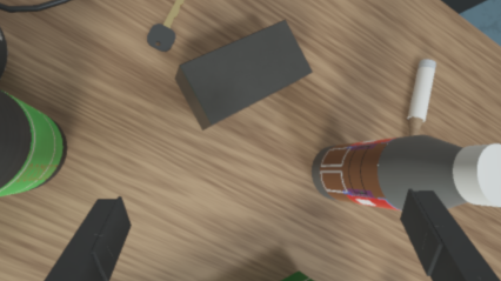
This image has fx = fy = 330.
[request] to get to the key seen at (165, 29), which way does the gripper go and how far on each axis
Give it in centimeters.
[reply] The fingertips need to go 7.5 centimeters left, 1.5 centimeters up and 17.2 centimeters forward.
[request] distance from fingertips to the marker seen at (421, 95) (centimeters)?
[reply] About 26.0 centimeters.
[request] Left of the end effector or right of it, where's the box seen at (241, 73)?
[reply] The answer is left.
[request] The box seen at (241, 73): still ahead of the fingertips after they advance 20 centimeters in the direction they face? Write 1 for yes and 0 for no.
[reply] 0
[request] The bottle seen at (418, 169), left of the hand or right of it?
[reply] Right!
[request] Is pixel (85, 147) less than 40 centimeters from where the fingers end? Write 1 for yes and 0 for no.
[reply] 1
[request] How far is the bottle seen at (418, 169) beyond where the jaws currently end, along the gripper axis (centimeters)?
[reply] About 5.2 centimeters along the axis.
